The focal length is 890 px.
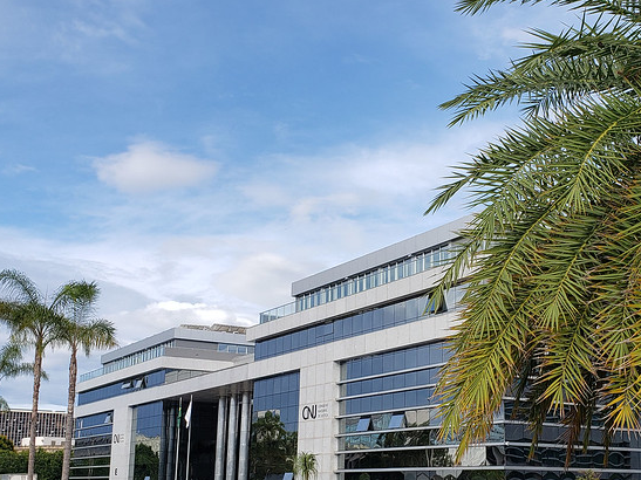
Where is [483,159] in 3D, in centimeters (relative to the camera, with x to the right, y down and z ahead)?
(204, -101, 1120)

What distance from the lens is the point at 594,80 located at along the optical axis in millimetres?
11641

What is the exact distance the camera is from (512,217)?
10.4m

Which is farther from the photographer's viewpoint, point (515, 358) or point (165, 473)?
point (165, 473)

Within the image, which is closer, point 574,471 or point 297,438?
point 574,471

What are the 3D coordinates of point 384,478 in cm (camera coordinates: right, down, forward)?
(318, 1179, 4424)

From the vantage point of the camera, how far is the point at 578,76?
11.8 metres

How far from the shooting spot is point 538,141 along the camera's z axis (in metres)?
10.8

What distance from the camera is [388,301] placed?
4630cm

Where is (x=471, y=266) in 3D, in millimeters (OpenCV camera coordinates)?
(1894, 330, 11215)

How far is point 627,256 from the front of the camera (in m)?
9.80

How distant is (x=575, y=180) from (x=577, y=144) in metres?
0.70

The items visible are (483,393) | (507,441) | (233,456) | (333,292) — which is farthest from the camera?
(233,456)

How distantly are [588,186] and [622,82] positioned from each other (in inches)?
115

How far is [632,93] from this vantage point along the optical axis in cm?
1178

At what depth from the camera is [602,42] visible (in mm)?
10982

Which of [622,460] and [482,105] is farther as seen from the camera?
[622,460]

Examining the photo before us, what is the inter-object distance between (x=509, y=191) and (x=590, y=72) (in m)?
2.81

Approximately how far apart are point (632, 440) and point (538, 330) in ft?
106

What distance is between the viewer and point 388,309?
46.4 m

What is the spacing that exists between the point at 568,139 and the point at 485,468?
30.2 meters

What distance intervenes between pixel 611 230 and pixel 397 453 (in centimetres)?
3447

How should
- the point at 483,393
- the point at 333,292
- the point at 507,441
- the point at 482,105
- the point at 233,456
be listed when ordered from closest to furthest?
the point at 483,393 → the point at 482,105 → the point at 507,441 → the point at 333,292 → the point at 233,456
